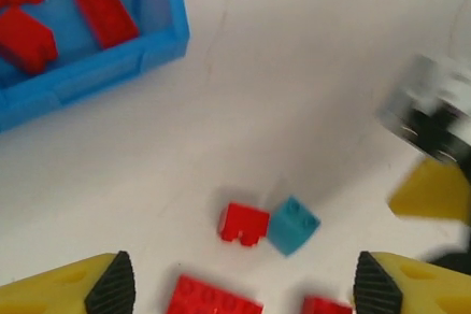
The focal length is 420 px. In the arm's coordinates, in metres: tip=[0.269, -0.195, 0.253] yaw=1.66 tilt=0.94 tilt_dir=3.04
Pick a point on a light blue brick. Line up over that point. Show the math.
Light blue brick: pixel (293, 225)
Spot straight below the gripper: (164, 311)
Gap right in the image ~ 0.091 m
Gap up in the image ~ 0.060 m
Image right, in the arm's axes = (cos(yaw), sin(yaw)) = (cos(1.66), sin(1.66)) = (-0.089, 0.996)
Image up, in the arm's axes = (-sin(yaw), cos(yaw)) = (-0.996, -0.089)
Move = gap right * image right + gap up * image up = 0.091 * (-0.089, 0.996) + 0.060 * (-0.996, -0.089) = (-0.068, 0.085) m
Goal = tip + move = (0.269, -0.195) + (-0.068, 0.085) = (0.201, -0.110) m
Distance to move = sqrt((-0.068)**2 + 0.085**2) = 0.109 m
Lined up before moving (within 0.02 m)? 0.109 >= 0.02, so no
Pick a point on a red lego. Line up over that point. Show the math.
Red lego: pixel (204, 308)
Spot straight below the gripper: (164, 311)
Gap right in the image ~ 0.026 m
Gap up in the image ~ 0.003 m
Image right, in the arm's axes = (cos(yaw), sin(yaw)) = (cos(1.66), sin(1.66)) = (-0.089, 0.996)
Image up, in the arm's axes = (-sin(yaw), cos(yaw)) = (-0.996, -0.089)
Move = gap right * image right + gap up * image up = 0.026 * (-0.089, 0.996) + 0.003 * (-0.996, -0.089) = (-0.005, 0.026) m
Goal = tip + move = (0.269, -0.195) + (-0.005, 0.026) = (0.264, -0.169) m
Distance to move = sqrt((-0.005)**2 + 0.026**2) = 0.026 m
Lined up before moving (within 0.02 m)? 0.026 >= 0.02, so no
